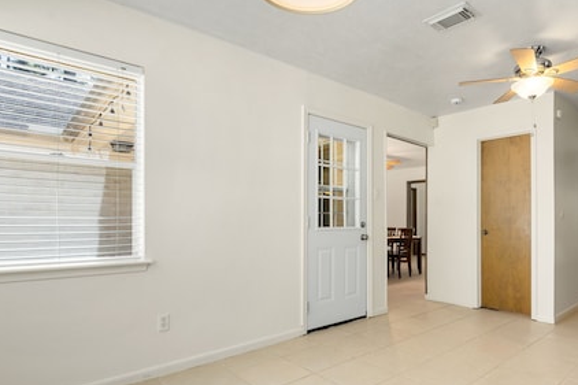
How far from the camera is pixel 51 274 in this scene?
8.19 ft

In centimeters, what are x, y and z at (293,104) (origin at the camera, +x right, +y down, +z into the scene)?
(8, -82, 365)

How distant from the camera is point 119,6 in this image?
2.85 metres

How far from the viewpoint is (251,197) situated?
3.32 metres

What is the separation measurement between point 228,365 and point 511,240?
11.3 ft

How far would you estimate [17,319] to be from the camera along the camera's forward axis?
2.39 m

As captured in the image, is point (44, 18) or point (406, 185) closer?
point (44, 18)

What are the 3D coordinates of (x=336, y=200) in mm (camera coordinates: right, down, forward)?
(531, 97, 3979)

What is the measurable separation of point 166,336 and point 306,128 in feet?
7.11

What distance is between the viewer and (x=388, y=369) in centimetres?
265

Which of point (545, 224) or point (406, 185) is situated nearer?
point (545, 224)

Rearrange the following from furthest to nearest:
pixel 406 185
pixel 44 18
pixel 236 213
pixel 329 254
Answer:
1. pixel 406 185
2. pixel 329 254
3. pixel 236 213
4. pixel 44 18

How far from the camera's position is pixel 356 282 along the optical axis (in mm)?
4052

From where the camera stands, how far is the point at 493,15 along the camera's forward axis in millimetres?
2489

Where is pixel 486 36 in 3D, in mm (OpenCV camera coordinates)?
(1524, -1191, 2754)

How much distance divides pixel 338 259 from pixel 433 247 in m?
1.78

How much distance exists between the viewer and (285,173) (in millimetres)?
3557

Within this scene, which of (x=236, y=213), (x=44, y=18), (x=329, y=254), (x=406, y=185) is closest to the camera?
(x=44, y=18)

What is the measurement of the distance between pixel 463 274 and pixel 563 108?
2.30m

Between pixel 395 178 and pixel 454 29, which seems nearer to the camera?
pixel 454 29

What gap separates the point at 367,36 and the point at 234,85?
1.16m

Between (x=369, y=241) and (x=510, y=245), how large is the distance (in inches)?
68.0

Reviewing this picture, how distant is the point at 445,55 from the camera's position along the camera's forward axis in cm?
313
